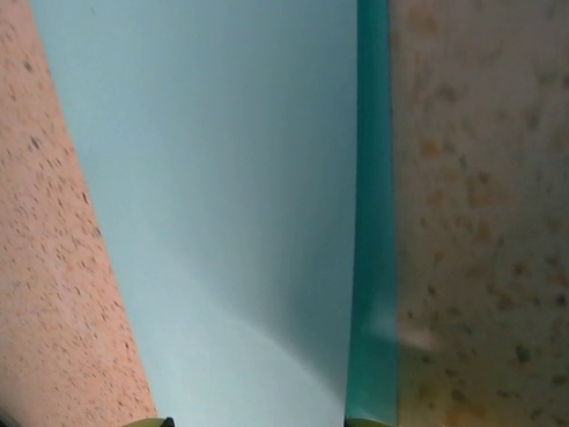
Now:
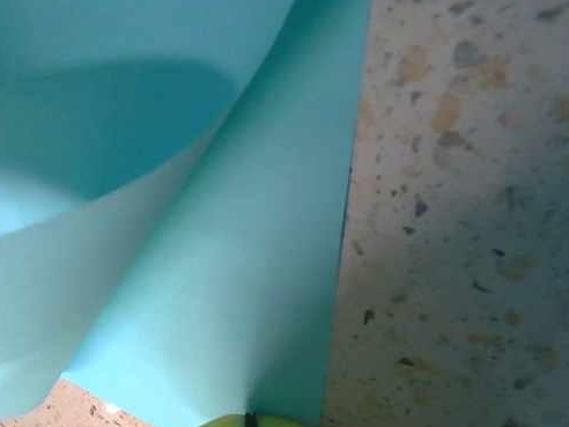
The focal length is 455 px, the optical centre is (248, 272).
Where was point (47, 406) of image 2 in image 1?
out of view
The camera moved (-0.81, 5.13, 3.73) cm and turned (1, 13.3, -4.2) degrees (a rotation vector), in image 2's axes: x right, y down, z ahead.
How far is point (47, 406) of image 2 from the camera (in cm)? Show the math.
Match in image 1: out of view, so can't triangulate
Depth ~ 14.3 cm
